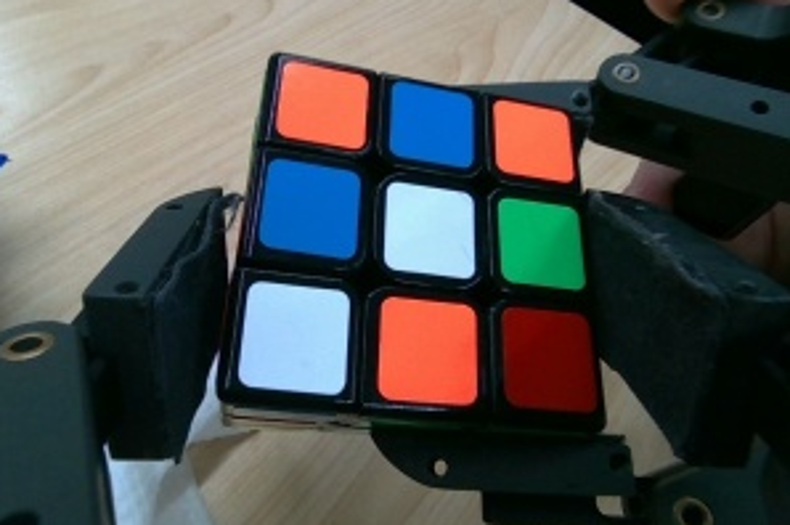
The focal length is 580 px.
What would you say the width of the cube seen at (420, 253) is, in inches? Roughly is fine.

~2in.

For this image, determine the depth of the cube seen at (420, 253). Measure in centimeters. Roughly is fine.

~9cm.

